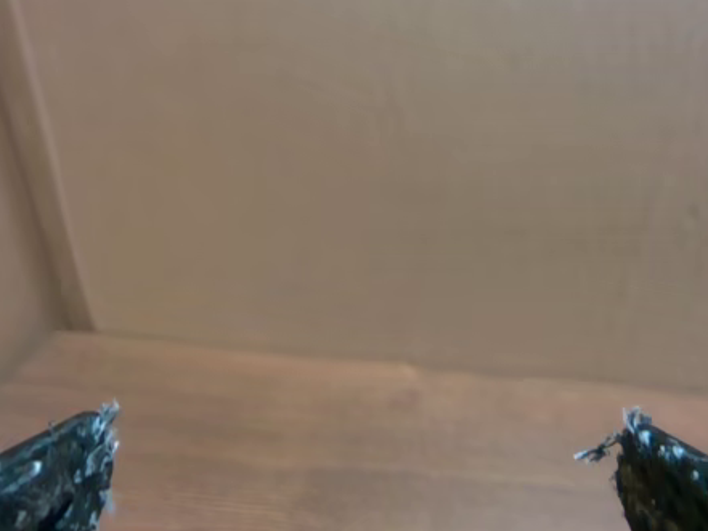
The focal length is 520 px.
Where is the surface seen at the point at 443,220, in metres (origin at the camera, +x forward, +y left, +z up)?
(0.577, -0.100, 0.050)

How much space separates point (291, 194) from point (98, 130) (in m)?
0.230

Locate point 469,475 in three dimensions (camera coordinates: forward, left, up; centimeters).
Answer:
(52.8, -11.8, -21.4)

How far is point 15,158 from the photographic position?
63.1 cm

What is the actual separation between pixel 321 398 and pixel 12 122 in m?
0.482

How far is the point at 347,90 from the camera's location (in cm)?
52.6

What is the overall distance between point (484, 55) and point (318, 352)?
413 millimetres

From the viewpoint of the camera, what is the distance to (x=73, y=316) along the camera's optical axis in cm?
73.9

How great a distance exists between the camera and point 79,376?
2.173ft

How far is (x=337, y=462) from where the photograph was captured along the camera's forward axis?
0.545 meters

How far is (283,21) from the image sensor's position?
0.504 metres

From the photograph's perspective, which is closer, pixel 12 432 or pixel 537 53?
pixel 537 53

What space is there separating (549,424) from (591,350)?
112mm

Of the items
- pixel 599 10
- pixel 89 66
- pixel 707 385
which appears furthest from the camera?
pixel 707 385

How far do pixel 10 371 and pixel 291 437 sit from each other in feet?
1.260

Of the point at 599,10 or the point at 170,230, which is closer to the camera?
the point at 599,10

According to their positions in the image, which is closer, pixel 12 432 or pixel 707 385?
pixel 12 432

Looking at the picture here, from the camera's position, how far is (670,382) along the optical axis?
63.1 cm

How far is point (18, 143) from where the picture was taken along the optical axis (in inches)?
24.46

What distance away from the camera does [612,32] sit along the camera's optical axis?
18.12 inches

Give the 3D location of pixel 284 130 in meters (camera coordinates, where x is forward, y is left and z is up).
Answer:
(0.558, 0.073, 0.144)

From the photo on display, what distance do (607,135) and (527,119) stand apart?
0.265 ft

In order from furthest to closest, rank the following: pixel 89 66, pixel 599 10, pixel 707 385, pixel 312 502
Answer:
pixel 707 385, pixel 89 66, pixel 312 502, pixel 599 10
